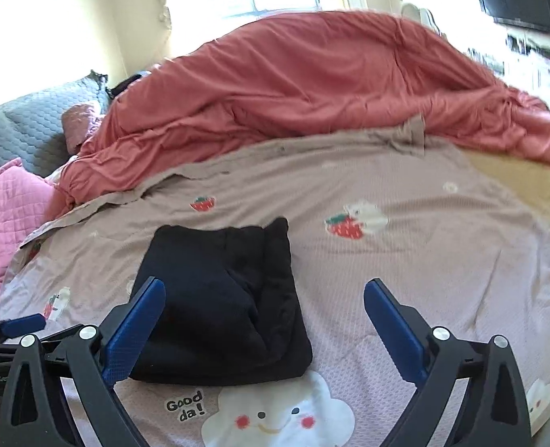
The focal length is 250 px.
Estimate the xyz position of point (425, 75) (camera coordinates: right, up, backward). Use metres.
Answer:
(0.504, 0.476, -0.593)

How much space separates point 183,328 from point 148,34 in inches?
119.11

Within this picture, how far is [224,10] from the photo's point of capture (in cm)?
209.1

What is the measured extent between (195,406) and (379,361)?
186 mm

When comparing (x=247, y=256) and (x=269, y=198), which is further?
(x=269, y=198)

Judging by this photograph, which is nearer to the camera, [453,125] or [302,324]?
[302,324]

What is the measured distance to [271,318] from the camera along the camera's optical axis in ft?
0.74

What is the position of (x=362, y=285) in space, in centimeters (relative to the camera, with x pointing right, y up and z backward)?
(10.5, -7.4, -27.6)

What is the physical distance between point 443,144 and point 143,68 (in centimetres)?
287.0

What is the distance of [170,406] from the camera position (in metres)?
0.19

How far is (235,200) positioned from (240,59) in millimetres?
414

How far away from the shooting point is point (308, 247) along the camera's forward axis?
34.9 cm

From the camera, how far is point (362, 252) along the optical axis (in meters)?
0.32

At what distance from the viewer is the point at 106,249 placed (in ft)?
1.41

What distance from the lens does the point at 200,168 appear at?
1.963 feet

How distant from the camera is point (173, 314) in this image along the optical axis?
21.7cm

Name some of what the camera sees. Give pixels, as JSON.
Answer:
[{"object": "smiling cloud", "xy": [279, 427]}]

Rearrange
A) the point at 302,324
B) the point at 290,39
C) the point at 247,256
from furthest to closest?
the point at 290,39, the point at 247,256, the point at 302,324
